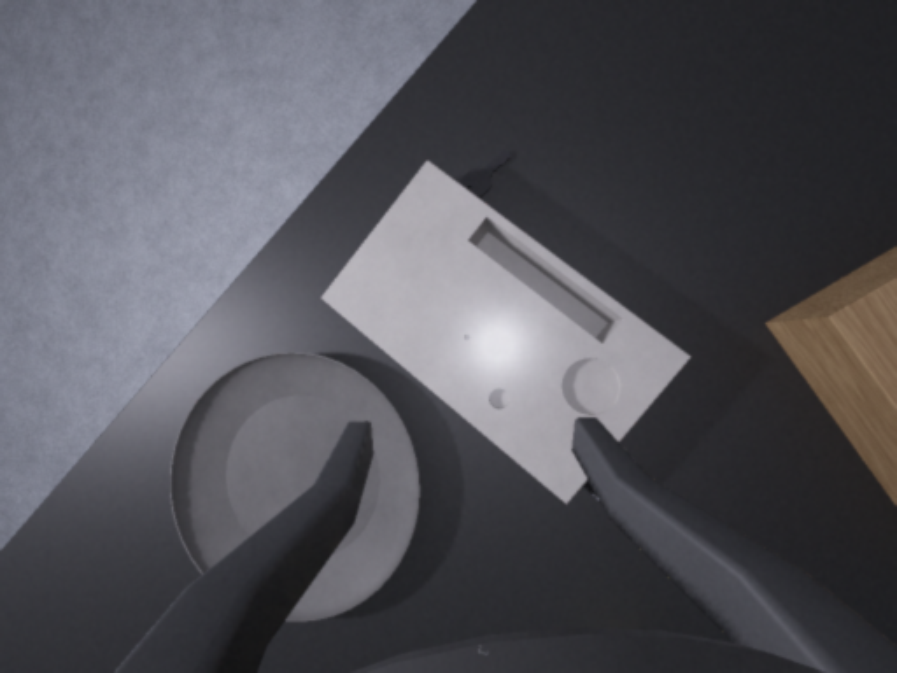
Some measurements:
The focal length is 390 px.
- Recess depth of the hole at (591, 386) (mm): 5
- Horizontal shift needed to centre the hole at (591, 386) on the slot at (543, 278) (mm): 75
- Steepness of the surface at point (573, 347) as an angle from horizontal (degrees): 0
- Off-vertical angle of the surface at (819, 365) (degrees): 0
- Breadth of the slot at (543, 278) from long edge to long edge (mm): 20
